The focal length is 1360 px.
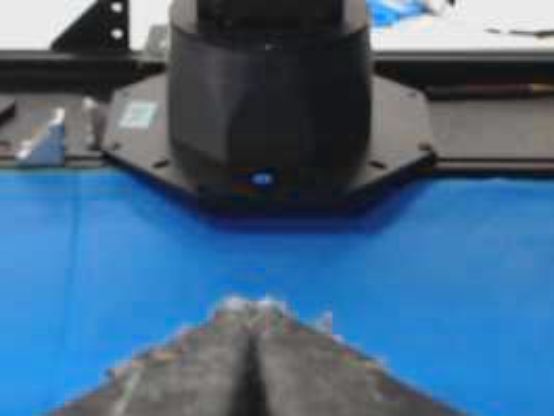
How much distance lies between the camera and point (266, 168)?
65.0 centimetres

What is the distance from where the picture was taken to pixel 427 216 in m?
0.66

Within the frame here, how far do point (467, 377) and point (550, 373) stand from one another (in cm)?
3.5

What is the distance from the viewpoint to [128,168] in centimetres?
68.0

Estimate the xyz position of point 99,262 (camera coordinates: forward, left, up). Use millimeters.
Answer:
(626, 82, -25)

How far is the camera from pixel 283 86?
62.8 centimetres

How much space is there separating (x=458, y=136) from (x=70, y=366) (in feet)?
0.88

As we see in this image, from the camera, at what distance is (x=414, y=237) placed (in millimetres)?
644

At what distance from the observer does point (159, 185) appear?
2.185 feet

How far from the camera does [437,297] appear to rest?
0.60 metres

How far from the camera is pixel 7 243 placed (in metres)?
0.65

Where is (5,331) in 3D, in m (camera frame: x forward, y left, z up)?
(0.584, 0.117, -0.053)

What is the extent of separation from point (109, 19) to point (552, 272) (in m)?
0.31

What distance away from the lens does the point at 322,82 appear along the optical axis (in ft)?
2.08

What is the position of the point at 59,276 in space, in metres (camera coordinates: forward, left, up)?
(0.622, 0.100, -0.032)
